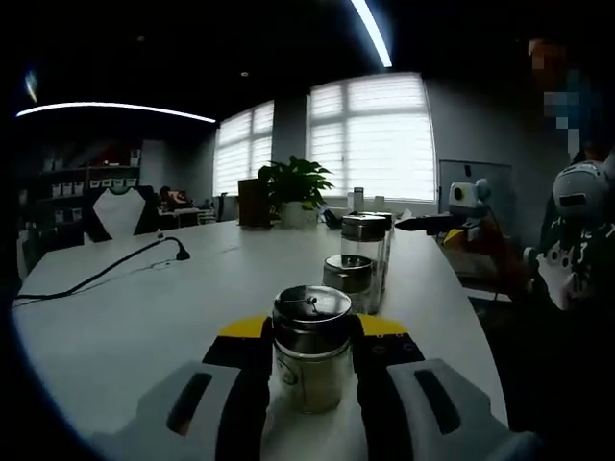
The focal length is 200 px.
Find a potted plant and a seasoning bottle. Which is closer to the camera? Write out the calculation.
Potted plant: pixel (295, 182), depth ~ 97.1 cm
Seasoning bottle: pixel (347, 273), depth ~ 16.3 cm
Comparison: 16.3 < 97.1
Closer: seasoning bottle
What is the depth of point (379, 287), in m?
0.241
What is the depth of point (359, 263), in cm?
17.2
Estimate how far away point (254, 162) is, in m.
3.297
